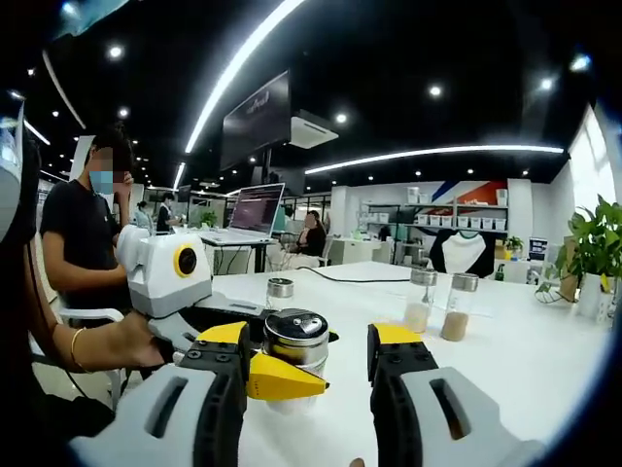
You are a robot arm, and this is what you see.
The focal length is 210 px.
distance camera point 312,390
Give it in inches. Roughly 3.5 in from the viewpoint.
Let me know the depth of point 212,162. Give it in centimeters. About 496.1 cm from the camera.
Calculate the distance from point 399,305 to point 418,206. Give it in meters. Around 5.086 m, point to point.
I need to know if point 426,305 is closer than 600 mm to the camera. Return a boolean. True
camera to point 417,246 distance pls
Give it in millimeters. It's 4522 mm away.
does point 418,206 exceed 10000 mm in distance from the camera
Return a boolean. False
